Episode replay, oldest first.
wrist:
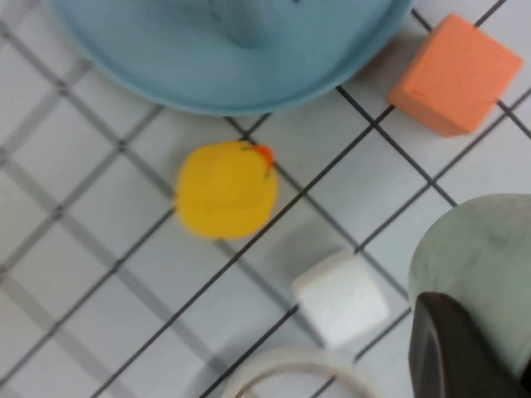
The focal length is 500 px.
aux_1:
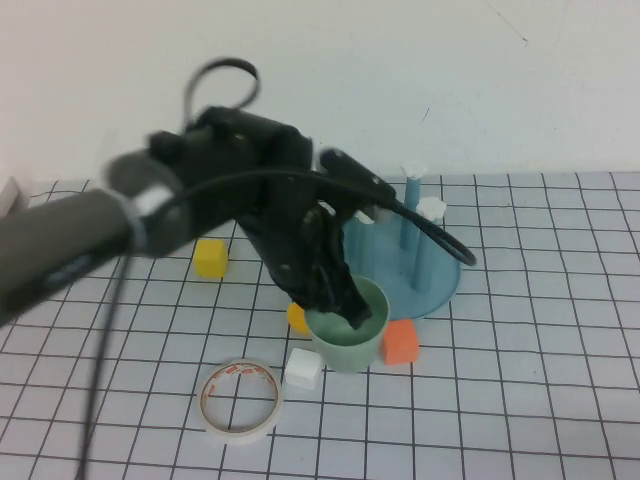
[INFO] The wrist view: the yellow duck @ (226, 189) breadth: 1.9 inches.
